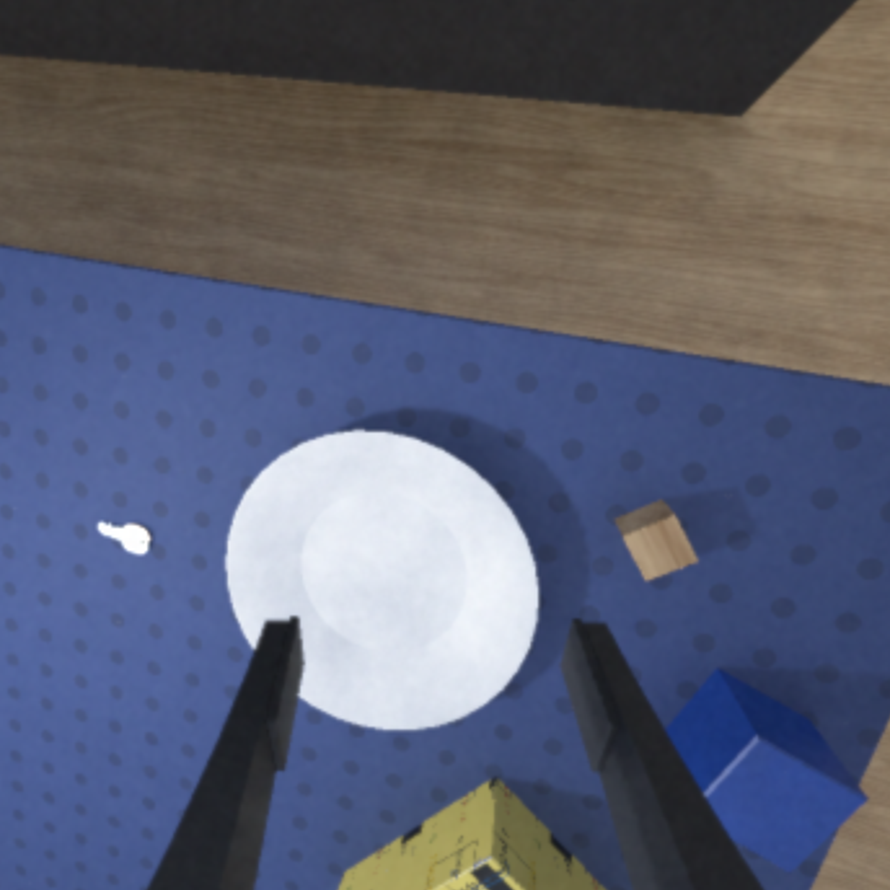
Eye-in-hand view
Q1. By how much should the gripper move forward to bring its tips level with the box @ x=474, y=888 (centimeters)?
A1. 3.9 cm

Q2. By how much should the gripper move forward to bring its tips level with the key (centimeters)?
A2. 19.2 cm

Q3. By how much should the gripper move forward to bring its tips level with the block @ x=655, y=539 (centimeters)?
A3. 11.4 cm

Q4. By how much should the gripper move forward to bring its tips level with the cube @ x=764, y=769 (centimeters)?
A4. 4.5 cm

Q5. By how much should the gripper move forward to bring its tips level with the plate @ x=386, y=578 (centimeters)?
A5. 15.0 cm

